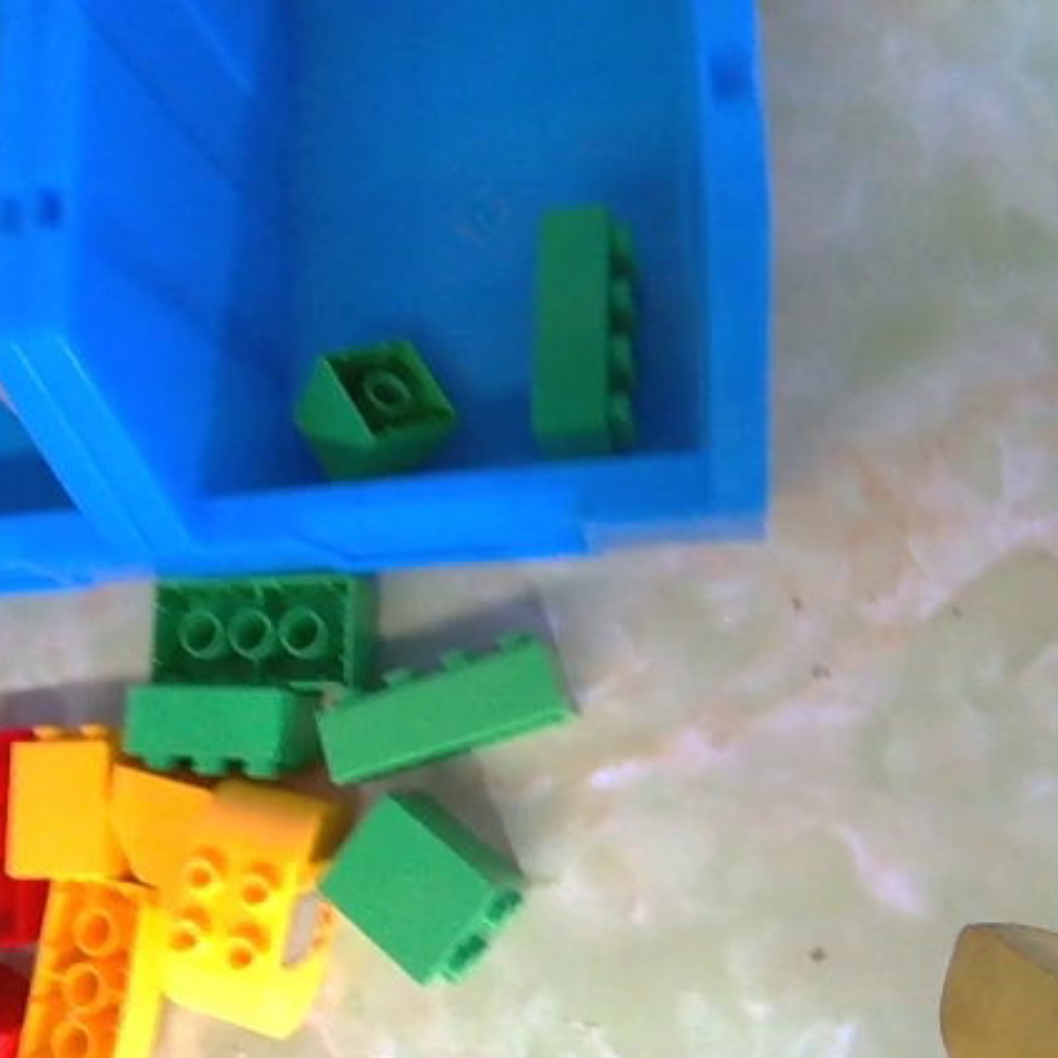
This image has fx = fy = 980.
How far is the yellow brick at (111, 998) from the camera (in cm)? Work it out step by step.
Real size ≈ 3.8 cm
Endpoints: (34, 984), (159, 1008)
Size in pixels = √((159 − 34)² + (1008 − 984)²) = 127 px
Distance = focal length × real size ÷ size in pixels = 980 × 3.8 ÷ 127 = 29.3 cm
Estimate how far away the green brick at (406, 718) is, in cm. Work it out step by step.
Real size ≈ 6.5 cm
Endpoints: (323, 744), (558, 672)
Size in pixels = √((558 − 323)² + (744 − 672)²) = 246 px
Distance = focal length × real size ÷ size in pixels = 980 × 6.5 ÷ 246 = 25.9 cm
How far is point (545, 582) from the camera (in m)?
0.282
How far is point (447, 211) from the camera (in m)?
0.305
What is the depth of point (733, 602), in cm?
26.6
